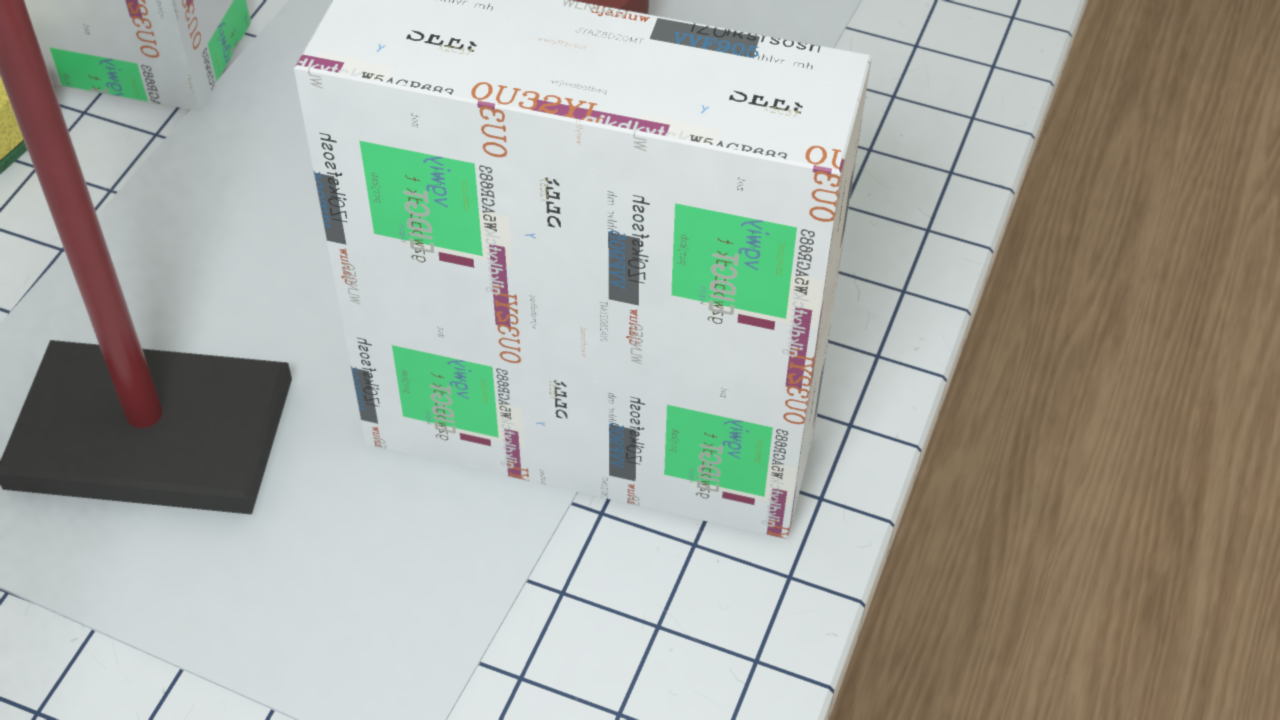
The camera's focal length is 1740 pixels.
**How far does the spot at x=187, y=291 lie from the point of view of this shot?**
About 74.2 centimeters.

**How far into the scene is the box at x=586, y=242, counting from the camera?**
About 56.5 centimeters.

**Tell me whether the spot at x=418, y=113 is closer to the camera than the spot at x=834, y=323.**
Yep.

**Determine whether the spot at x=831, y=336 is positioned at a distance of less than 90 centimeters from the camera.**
Yep.

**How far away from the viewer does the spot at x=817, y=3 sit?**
About 86.3 centimeters.

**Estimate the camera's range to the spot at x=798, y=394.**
About 59.7 centimeters.

